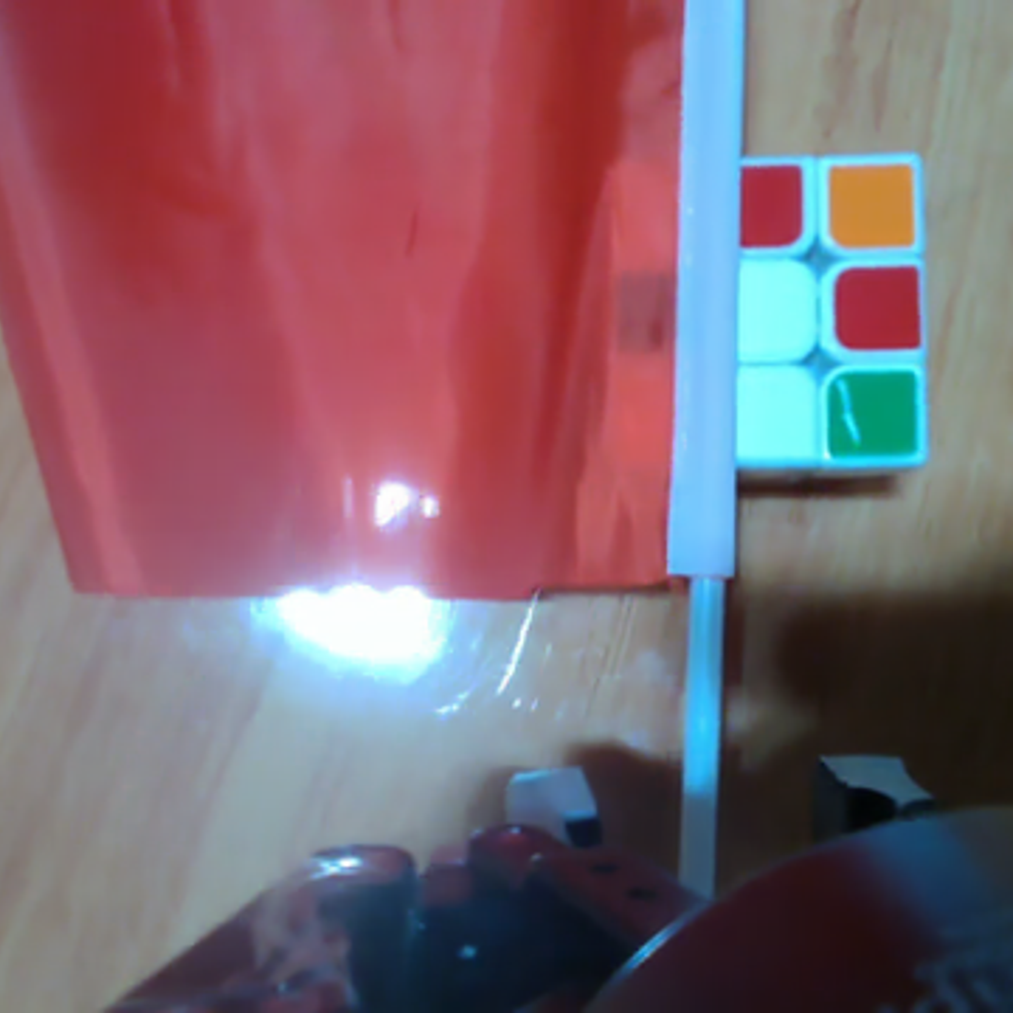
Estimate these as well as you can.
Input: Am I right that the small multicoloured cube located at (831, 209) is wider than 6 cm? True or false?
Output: False.
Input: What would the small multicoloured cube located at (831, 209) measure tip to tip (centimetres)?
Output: 5.5
